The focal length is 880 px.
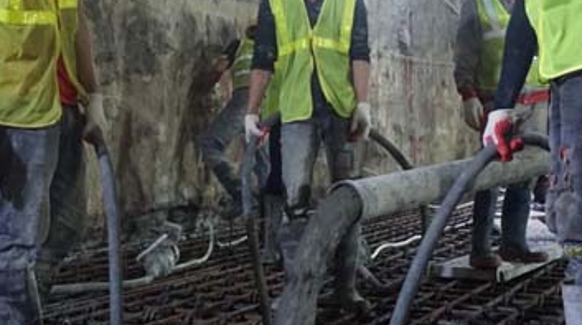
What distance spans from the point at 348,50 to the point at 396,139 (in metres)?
5.58

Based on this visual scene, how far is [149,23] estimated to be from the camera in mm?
5485

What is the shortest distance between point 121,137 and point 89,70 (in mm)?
2389

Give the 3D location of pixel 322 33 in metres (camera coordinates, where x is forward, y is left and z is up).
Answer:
(3.89, -0.14, 0.57)

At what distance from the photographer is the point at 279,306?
2.50m

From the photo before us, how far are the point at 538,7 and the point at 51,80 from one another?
1419 millimetres

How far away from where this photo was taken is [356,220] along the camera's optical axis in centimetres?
238

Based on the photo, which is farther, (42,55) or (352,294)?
(352,294)

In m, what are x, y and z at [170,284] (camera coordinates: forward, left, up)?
(4.13, 0.57, -0.57)

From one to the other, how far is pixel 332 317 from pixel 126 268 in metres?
1.49

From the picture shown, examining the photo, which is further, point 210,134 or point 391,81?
point 391,81

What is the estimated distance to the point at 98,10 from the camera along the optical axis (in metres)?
5.01

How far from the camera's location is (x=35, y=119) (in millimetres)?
2573

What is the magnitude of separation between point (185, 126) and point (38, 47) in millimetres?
3323

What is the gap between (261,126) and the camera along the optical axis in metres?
4.03

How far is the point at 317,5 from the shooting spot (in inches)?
157

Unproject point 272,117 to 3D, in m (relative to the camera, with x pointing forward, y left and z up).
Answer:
(4.02, 0.09, 0.20)

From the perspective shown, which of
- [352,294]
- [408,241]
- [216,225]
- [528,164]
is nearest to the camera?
[528,164]

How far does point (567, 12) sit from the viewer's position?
2.27 metres

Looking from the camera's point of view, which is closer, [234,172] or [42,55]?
[42,55]

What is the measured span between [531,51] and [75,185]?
154 cm

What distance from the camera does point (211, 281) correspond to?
423 centimetres

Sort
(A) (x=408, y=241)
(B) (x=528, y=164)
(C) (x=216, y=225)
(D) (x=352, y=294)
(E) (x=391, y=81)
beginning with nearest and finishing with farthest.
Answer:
1. (B) (x=528, y=164)
2. (D) (x=352, y=294)
3. (A) (x=408, y=241)
4. (C) (x=216, y=225)
5. (E) (x=391, y=81)
